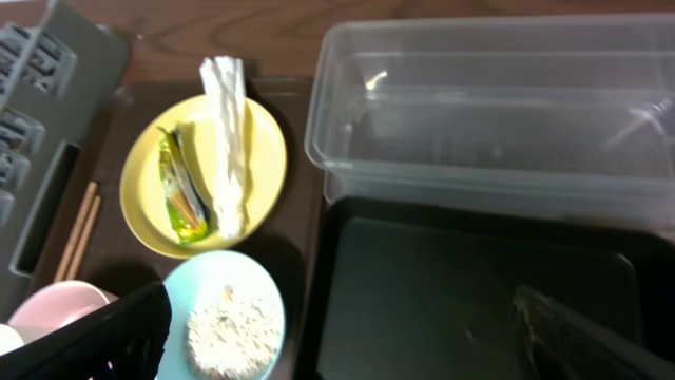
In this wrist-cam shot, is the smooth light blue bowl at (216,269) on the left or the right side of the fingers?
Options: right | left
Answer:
left
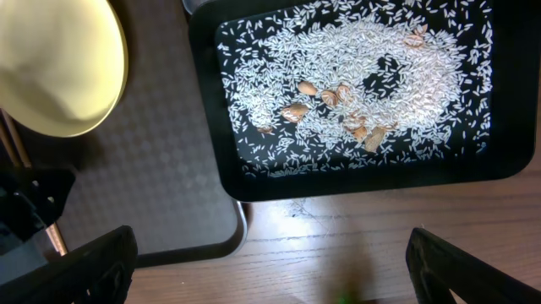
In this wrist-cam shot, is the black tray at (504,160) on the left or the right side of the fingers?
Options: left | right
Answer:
right
